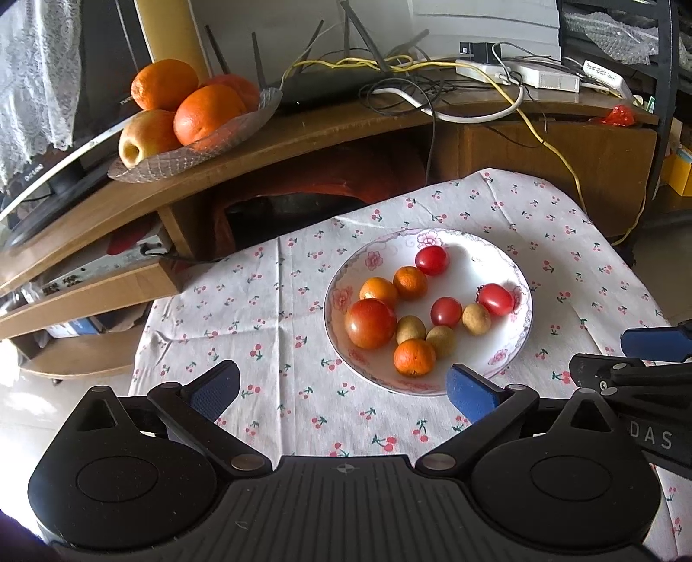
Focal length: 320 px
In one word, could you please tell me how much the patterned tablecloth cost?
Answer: Unknown
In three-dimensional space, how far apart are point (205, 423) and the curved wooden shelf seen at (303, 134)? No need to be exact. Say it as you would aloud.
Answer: thirty-three centimetres
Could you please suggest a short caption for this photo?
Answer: Gripper above a fruit plate
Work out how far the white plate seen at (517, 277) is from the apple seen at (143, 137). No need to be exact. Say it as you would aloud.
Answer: forty-two centimetres
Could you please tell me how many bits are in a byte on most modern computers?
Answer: Eight bits
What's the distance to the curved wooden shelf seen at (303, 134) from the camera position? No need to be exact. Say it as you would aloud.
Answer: thirty-three centimetres
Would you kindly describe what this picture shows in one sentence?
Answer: A black gripper is held over a table with a patterned cloth and a plate of small round produce, with a wooden stand, cables and a bowl of fruit behind it.
